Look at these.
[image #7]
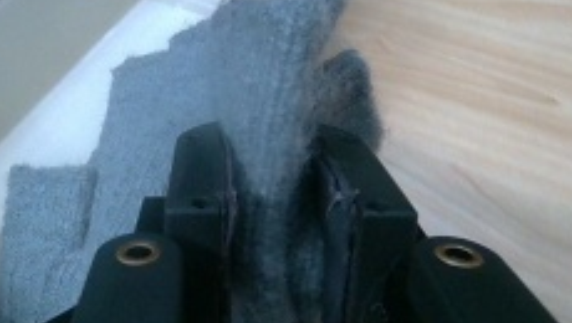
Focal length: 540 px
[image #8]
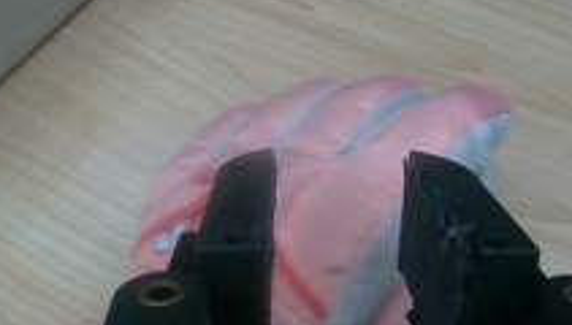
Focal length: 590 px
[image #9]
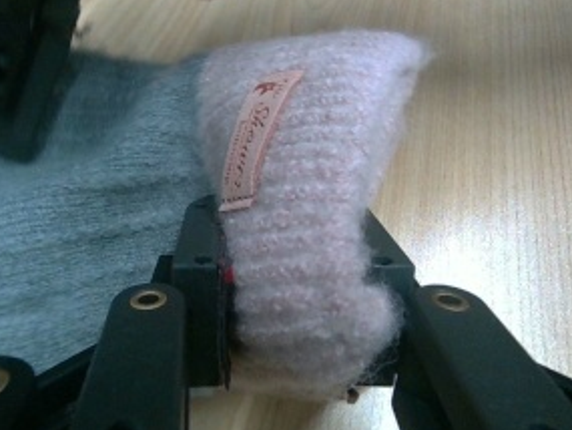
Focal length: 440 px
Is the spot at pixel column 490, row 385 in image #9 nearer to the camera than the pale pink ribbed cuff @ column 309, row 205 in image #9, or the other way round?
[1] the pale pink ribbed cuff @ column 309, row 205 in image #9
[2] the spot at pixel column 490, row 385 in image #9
[2] the spot at pixel column 490, row 385 in image #9
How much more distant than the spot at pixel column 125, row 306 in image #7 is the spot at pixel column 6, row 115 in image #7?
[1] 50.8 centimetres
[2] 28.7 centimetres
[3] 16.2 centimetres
[2] 28.7 centimetres
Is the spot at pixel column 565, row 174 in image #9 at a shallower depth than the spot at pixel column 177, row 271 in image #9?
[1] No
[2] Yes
[1] No
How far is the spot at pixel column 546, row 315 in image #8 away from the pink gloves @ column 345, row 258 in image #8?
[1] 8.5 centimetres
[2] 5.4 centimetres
[1] 8.5 centimetres
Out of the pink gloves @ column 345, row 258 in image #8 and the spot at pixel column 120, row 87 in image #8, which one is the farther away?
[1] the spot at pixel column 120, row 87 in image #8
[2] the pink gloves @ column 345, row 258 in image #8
[1] the spot at pixel column 120, row 87 in image #8
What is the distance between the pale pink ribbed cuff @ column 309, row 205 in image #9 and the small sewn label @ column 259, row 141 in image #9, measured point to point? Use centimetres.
1.7 centimetres.
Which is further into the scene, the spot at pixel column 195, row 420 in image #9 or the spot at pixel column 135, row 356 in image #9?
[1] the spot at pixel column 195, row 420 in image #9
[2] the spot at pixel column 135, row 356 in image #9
[1] the spot at pixel column 195, row 420 in image #9
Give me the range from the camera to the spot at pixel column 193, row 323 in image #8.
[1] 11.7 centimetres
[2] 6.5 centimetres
[2] 6.5 centimetres
